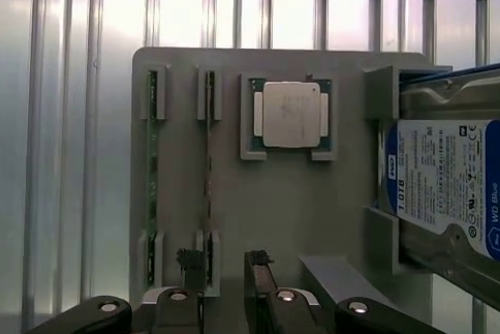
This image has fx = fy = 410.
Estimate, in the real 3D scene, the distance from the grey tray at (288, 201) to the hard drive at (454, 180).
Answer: roughly 10.7 centimetres
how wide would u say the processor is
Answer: roughly 4.9 centimetres
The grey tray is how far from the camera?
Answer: roughly 27.8 centimetres
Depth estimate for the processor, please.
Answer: roughly 26.6 centimetres
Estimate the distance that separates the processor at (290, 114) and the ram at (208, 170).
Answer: roughly 6.6 centimetres
